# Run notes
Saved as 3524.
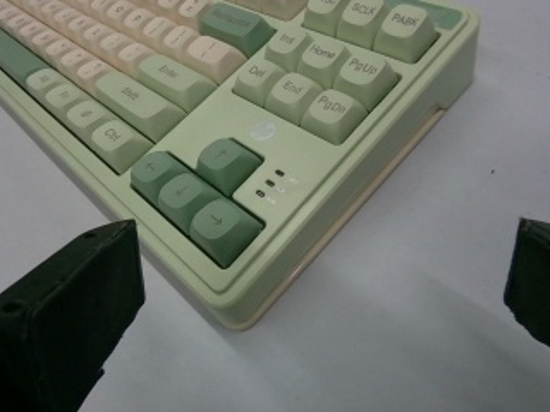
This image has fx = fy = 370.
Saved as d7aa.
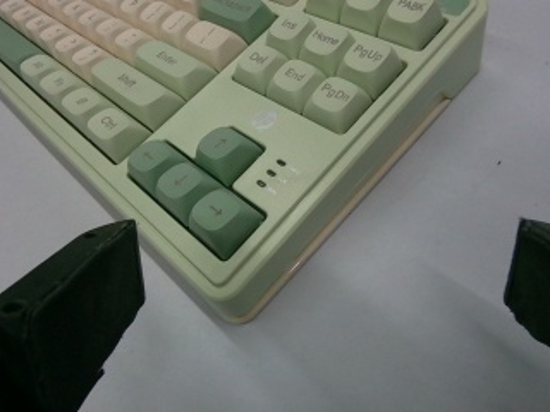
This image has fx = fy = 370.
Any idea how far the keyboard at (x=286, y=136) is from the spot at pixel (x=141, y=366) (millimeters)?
It's about 91 millimeters.

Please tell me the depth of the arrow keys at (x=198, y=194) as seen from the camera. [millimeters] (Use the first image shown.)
It's about 126 millimeters away.

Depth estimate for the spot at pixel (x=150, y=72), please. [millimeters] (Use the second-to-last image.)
About 169 millimeters from the camera.

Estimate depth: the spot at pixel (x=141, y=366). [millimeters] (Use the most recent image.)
It's roughly 124 millimeters from the lens.

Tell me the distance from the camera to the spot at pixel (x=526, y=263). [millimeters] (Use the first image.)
I'd say 78 millimeters.

